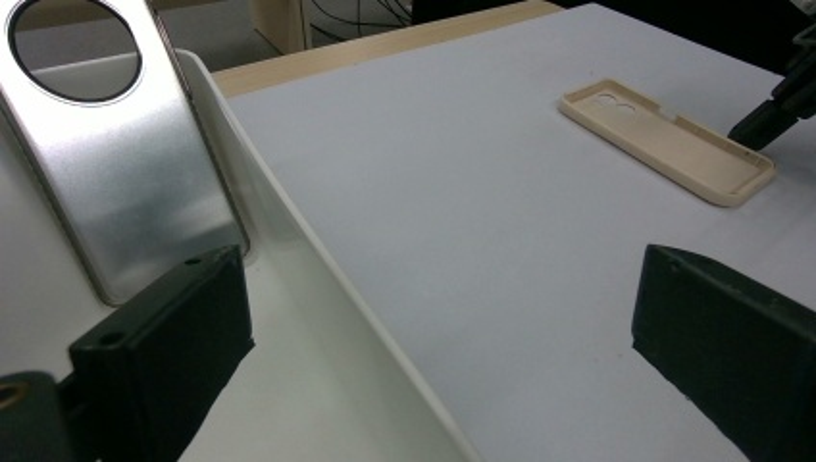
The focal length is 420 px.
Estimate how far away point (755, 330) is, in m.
0.063
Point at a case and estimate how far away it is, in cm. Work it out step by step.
Pixel: (663, 139)
Edges: (566, 94), (757, 189)
Span in the image = √((757 - 566)² + (189 - 94)²) = 213 px
True span ≈ 17.3 cm
Distance from the camera = focal length · true span / span in the image = 420 · 17.3 / 213 = 34.1 cm
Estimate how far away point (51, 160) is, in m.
0.203
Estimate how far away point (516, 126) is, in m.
0.368
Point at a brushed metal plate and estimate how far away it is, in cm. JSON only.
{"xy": [133, 183], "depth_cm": 21.9}
